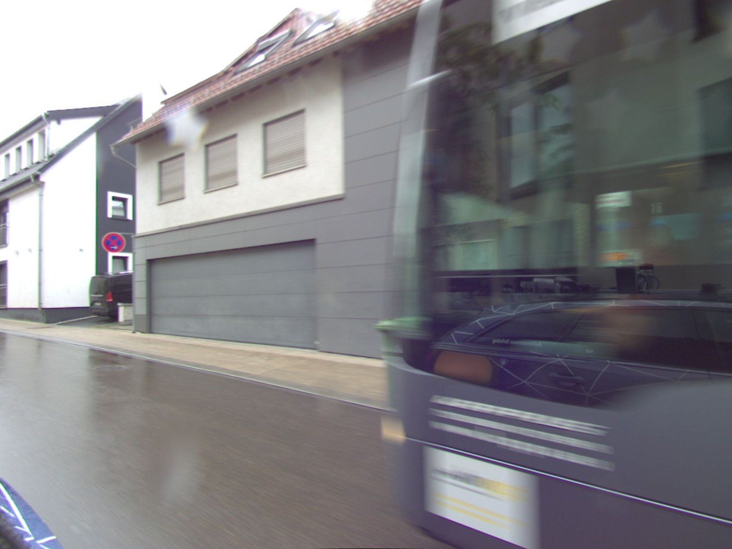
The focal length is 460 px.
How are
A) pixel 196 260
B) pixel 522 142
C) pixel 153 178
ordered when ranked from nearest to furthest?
pixel 522 142, pixel 196 260, pixel 153 178

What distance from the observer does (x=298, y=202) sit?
998 centimetres

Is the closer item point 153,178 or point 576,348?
point 576,348

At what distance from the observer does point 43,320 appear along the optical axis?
1876 centimetres

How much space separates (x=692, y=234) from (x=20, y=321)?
24985 mm

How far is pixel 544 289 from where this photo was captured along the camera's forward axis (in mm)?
6663

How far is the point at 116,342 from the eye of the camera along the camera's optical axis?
507 inches

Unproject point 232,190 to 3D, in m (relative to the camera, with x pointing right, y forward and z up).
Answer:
(-3.31, 11.39, 2.04)

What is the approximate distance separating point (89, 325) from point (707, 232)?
66.8 feet

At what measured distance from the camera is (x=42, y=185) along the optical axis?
62.6ft

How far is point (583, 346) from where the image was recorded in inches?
249

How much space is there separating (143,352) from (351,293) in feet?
17.2

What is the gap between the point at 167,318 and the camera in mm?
13238

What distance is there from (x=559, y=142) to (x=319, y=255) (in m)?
7.81

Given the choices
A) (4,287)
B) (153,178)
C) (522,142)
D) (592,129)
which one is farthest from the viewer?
(4,287)

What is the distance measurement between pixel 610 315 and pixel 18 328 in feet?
70.4

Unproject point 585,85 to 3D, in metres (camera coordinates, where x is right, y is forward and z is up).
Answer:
(0.81, 1.67, 0.68)

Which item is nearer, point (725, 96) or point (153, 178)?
point (725, 96)

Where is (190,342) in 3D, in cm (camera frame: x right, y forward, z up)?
(-457, 1196, -172)

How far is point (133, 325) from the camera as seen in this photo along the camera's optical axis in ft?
56.1

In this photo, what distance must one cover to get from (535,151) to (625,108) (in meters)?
0.34

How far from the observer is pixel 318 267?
31.0 ft

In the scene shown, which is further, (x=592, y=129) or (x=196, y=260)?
(x=196, y=260)
